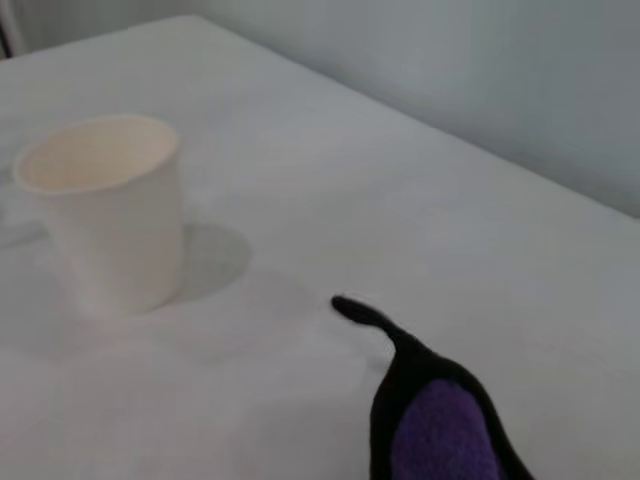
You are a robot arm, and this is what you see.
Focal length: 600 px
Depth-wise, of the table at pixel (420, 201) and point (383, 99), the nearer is the table at pixel (420, 201).
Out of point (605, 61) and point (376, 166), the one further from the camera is point (376, 166).
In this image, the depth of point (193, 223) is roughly 37.5 cm.
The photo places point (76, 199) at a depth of 25.0 cm.
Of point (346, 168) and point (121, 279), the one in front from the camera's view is point (121, 279).
